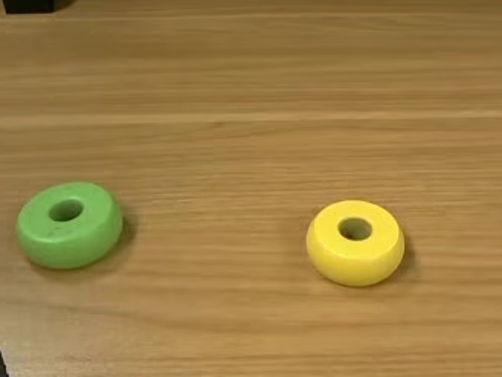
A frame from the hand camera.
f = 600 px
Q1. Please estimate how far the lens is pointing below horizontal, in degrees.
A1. 40 degrees

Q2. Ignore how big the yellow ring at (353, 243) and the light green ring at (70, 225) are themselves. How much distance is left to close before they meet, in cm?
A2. 9.5cm

